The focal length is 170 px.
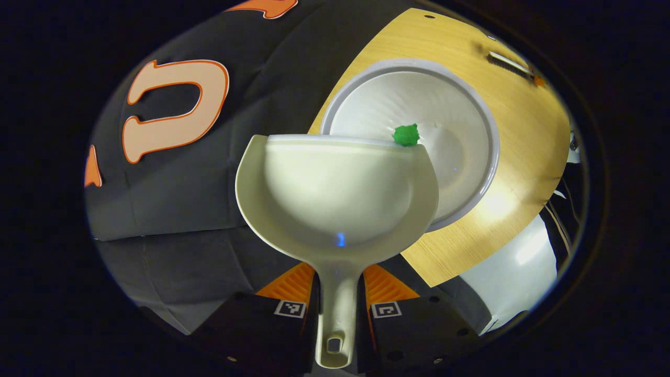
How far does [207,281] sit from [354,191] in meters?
0.582

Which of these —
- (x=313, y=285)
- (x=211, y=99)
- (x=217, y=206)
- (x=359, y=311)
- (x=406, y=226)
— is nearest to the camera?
(x=359, y=311)

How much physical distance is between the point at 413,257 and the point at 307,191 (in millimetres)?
400

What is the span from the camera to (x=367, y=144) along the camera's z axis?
0.549 feet

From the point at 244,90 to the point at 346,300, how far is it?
435mm

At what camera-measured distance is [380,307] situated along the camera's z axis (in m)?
0.063

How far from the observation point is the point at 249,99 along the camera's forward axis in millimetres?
297

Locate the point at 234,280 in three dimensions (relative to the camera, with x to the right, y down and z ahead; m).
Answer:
(-0.326, 0.329, 0.402)

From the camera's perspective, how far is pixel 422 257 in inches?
14.88

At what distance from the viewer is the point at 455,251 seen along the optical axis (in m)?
0.315

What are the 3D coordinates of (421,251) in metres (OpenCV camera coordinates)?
(0.234, 0.183, 0.380)

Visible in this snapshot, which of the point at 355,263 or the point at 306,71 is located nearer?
the point at 355,263

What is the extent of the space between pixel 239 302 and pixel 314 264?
68mm

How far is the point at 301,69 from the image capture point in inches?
11.80

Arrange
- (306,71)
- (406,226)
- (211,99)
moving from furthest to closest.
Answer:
(306,71) > (211,99) > (406,226)

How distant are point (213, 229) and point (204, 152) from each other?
1.281 ft

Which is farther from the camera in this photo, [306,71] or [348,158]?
[306,71]

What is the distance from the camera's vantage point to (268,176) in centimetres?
16.5

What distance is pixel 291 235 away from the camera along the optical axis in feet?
0.485

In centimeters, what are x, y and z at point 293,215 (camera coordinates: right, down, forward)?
(-3.9, 2.7, 15.8)

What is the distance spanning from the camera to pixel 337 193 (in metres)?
0.163

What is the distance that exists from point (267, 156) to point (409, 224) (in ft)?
0.535
